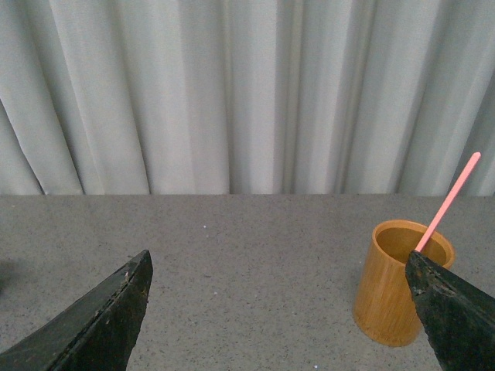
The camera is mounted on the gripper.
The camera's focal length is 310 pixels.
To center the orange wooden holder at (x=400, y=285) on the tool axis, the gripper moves 14.8cm to the right and 17.4cm down.
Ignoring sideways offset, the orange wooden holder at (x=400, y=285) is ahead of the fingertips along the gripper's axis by 14.7cm.
